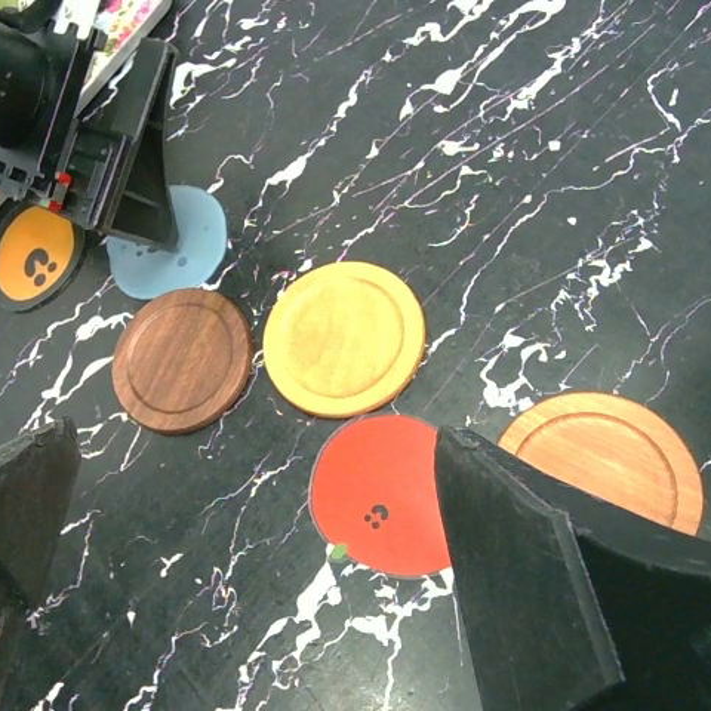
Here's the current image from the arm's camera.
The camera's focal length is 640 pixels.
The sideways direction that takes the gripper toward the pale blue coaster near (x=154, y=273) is left.
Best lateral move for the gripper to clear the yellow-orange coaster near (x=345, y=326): left.
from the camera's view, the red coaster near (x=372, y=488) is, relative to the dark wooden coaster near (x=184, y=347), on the right.
